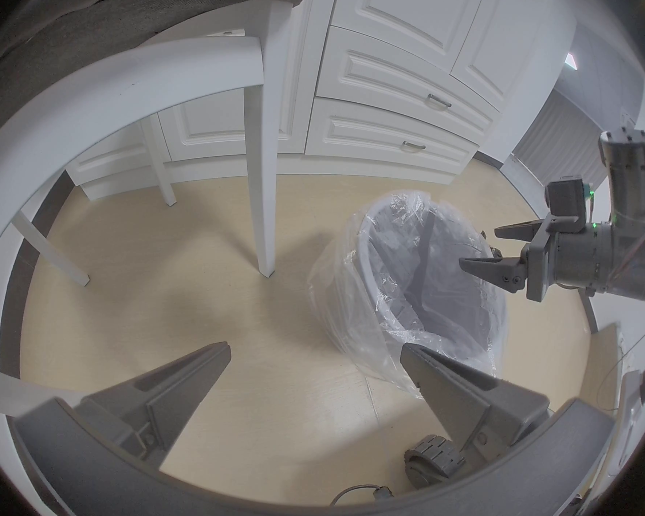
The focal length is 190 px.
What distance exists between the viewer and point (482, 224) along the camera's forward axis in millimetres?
755

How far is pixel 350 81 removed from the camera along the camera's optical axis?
36.9 cm

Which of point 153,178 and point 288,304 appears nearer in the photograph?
point 288,304

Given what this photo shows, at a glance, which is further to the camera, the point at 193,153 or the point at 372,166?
the point at 372,166

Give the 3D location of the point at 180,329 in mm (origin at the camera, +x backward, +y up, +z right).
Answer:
(-298, -141, -276)

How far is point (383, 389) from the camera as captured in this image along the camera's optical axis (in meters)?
0.33

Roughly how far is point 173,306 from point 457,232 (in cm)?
53.1

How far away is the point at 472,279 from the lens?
225 millimetres

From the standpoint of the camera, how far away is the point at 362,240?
187 millimetres

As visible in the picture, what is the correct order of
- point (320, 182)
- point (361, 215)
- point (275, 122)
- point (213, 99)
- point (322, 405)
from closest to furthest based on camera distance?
point (275, 122) → point (361, 215) → point (322, 405) → point (213, 99) → point (320, 182)

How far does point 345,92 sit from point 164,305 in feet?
2.20

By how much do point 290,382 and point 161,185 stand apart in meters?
0.56

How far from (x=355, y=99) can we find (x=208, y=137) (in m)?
0.41

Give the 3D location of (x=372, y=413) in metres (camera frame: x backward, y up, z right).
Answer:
(-0.296, -0.300, 0.098)

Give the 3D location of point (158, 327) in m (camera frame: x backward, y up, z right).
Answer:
(-0.285, -0.142, -0.325)

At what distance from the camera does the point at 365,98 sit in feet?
1.37

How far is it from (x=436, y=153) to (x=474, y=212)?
1.272 feet

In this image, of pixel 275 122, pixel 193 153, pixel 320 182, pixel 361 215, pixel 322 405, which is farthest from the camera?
pixel 320 182

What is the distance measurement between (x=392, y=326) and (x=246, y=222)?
17.03 inches

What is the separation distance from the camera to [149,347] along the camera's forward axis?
26.1 cm

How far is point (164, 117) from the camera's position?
0.30 m

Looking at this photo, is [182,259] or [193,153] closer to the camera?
[182,259]

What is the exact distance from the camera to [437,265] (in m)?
0.27
